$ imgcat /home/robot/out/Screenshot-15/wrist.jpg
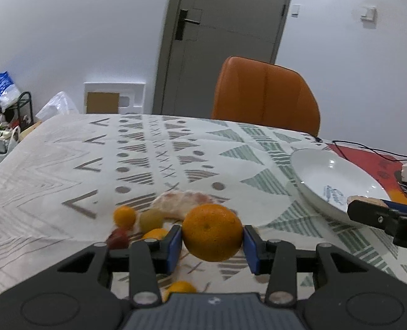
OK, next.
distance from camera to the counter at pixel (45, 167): 11 inches
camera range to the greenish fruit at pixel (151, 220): 9 inches
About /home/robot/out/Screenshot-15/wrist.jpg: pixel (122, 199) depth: 10 inches
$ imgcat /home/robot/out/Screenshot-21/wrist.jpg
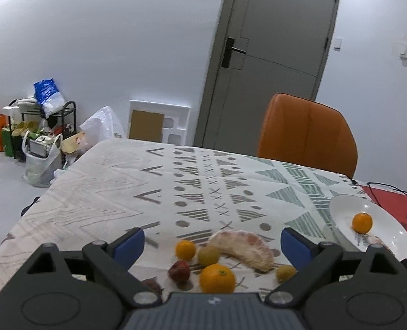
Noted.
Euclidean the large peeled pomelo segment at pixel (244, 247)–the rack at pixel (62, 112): 66 inches
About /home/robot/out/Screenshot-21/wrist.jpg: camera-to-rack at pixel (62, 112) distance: 57 inches
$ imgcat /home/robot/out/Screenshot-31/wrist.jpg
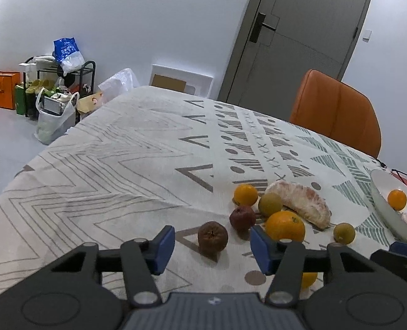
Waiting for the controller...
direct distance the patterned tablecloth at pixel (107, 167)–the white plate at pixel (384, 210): 15 inches
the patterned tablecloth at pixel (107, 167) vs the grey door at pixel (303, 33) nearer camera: the patterned tablecloth
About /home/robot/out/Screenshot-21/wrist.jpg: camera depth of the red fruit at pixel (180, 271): 9 inches
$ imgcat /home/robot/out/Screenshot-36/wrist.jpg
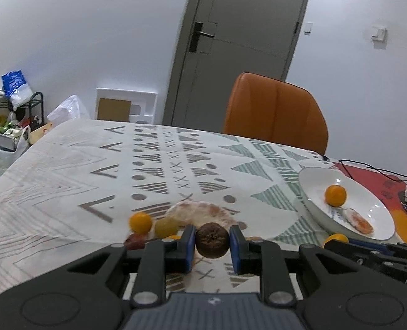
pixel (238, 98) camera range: 29 inches
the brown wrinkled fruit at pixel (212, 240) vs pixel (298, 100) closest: the brown wrinkled fruit at pixel (212, 240)
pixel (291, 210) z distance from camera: 13 inches
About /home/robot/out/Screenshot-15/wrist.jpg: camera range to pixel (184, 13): 53 inches
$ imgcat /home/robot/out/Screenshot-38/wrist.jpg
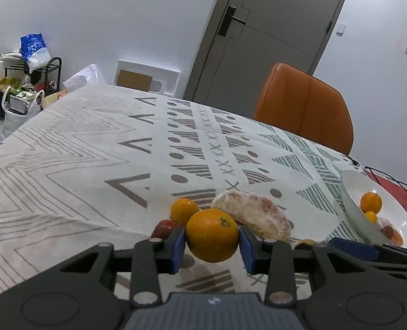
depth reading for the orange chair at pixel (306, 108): 31 inches
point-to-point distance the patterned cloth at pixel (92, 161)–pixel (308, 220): 10 inches
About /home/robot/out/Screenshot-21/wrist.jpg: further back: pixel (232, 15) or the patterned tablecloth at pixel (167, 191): pixel (232, 15)
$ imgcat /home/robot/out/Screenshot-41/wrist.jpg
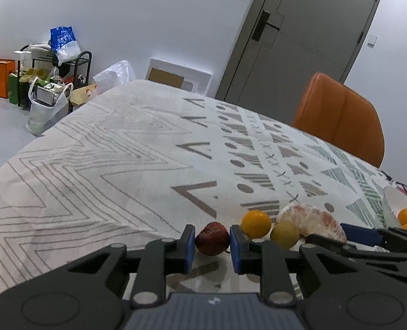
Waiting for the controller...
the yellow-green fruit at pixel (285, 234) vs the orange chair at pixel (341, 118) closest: the yellow-green fruit
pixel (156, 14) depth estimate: 52 inches
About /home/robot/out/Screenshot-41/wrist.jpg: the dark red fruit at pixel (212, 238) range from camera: 5 inches
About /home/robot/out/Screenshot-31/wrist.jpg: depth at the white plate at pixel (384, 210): 11 inches
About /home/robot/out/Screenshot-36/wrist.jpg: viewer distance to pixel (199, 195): 12 inches
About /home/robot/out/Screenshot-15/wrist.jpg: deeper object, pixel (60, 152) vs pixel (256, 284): pixel (60, 152)
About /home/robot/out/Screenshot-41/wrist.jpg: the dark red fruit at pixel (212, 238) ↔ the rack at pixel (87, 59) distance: 70 inches
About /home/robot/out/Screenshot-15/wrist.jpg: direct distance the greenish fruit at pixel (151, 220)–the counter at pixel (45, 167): 8 inches
